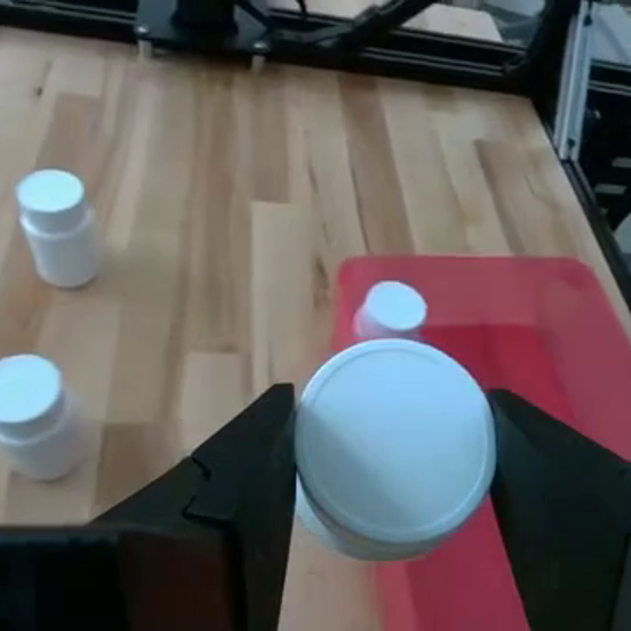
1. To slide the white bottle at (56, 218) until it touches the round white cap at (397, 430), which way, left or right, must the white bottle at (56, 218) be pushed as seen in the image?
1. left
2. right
2
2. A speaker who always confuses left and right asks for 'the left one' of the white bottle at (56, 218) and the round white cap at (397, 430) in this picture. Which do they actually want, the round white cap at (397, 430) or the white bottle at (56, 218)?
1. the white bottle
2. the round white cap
2
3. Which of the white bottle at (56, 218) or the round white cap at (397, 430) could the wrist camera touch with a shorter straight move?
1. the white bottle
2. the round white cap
2
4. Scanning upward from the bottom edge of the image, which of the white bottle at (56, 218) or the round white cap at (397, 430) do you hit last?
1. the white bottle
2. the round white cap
1
